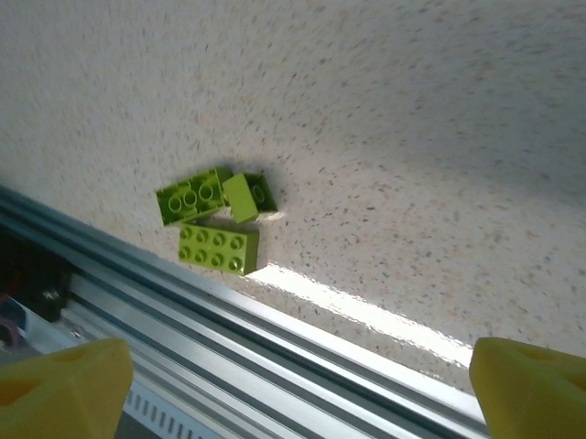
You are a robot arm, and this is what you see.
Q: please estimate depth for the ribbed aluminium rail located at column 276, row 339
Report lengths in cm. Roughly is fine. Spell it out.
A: Twenty-nine centimetres
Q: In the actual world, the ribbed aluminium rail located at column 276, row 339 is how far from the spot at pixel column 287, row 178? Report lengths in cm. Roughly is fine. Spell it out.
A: Thirteen centimetres
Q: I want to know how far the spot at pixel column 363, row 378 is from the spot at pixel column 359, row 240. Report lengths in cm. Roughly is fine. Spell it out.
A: Ten centimetres
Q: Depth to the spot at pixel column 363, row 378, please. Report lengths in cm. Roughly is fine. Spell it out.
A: Twenty-six centimetres
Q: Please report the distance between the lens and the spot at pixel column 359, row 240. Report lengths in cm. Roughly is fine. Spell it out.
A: Twenty-five centimetres
